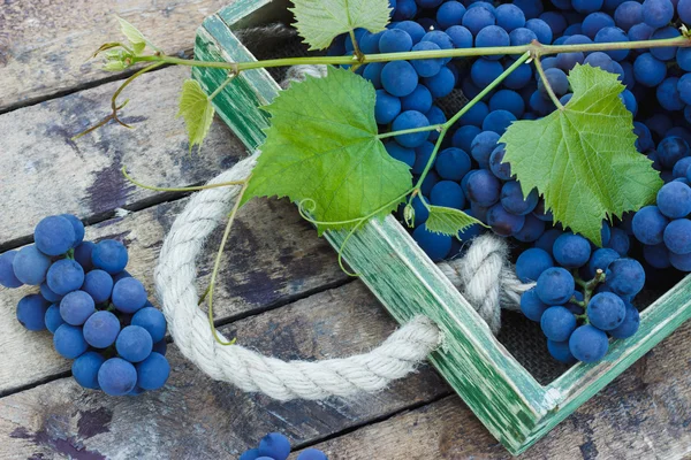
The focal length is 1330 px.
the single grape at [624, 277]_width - 16 millimetres
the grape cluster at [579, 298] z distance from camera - 593 millimetres
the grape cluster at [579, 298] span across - 51 millimetres
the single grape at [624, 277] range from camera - 572 millimetres
